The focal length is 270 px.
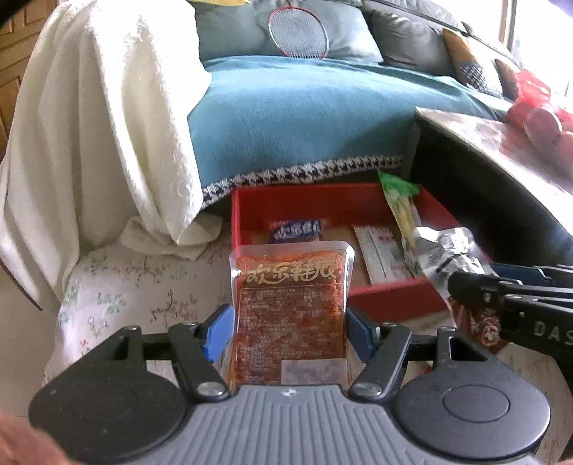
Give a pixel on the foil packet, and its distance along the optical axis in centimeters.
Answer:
[443,250], 17.0 centimeters

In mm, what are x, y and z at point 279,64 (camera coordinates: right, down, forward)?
(-25, -488, 582)

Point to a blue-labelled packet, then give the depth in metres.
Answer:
[295, 231], 0.331 metres

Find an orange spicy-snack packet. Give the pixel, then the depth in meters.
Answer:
(292, 286), 0.156 meters

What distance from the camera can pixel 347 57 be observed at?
75.2 centimetres

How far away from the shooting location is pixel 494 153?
10.74 inches

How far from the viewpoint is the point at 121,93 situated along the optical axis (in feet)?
0.637

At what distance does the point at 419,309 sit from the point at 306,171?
0.218 metres

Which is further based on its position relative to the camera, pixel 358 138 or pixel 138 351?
pixel 358 138

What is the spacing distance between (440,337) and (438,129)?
36.5 centimetres

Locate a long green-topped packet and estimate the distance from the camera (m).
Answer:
(397, 203), 0.349 m

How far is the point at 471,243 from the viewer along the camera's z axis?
0.176m

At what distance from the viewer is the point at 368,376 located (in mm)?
67

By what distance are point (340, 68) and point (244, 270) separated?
681mm

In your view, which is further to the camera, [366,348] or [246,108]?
[246,108]

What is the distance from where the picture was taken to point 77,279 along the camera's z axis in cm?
28.6

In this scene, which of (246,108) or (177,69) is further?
(246,108)

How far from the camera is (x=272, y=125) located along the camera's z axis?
305mm

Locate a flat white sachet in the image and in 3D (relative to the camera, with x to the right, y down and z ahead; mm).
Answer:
(381, 250), at (124, 2, 343)

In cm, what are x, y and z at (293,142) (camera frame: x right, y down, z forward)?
(0.7, -13.4, 32.0)

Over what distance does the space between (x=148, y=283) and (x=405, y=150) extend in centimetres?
44.8

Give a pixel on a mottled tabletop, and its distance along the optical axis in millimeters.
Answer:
(500, 142), 325 millimeters

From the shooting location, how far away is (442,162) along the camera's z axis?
35.7 centimetres
